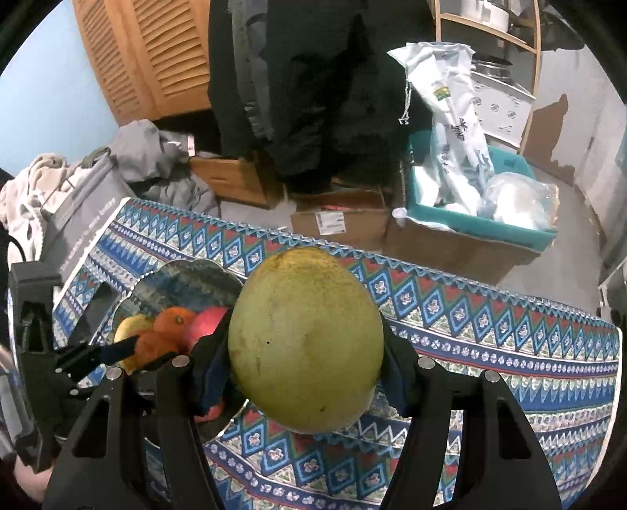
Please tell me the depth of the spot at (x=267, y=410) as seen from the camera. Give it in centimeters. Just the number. 8.3
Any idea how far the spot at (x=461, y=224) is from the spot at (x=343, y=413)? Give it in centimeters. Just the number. 40.2
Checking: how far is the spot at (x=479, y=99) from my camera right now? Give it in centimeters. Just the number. 38.6
